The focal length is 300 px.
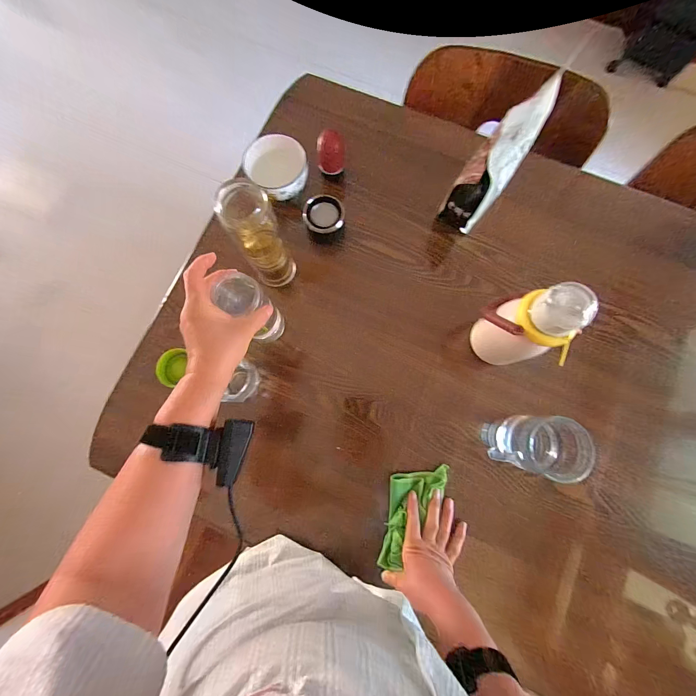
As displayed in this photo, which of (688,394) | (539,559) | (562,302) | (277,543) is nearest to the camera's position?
(562,302)

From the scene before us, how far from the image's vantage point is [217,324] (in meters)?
0.343

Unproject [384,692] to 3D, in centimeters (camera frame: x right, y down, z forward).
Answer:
(2.3, 21.3, 18.7)

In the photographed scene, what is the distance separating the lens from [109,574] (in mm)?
238

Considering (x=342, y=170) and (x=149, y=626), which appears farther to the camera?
(x=342, y=170)

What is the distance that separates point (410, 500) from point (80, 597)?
406mm

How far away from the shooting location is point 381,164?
0.595 metres

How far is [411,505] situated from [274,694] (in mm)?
363

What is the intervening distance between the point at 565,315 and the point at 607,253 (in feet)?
1.170

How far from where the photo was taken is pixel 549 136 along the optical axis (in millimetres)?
645

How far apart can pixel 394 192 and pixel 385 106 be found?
0.152m

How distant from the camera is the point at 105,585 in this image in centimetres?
23.4

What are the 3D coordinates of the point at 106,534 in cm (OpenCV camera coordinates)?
(-19.8, 15.3, 24.8)

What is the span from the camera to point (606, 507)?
1.690 ft

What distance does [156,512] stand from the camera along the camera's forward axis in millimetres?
272

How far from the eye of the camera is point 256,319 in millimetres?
376

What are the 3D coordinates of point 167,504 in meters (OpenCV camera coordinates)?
(-0.167, 0.145, 0.281)

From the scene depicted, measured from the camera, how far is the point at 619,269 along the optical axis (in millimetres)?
559

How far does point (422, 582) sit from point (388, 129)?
755 millimetres

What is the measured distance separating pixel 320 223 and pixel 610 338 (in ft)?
1.964

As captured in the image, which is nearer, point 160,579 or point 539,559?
point 160,579

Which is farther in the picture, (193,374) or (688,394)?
(688,394)

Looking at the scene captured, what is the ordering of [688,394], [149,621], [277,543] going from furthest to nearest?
[688,394], [277,543], [149,621]
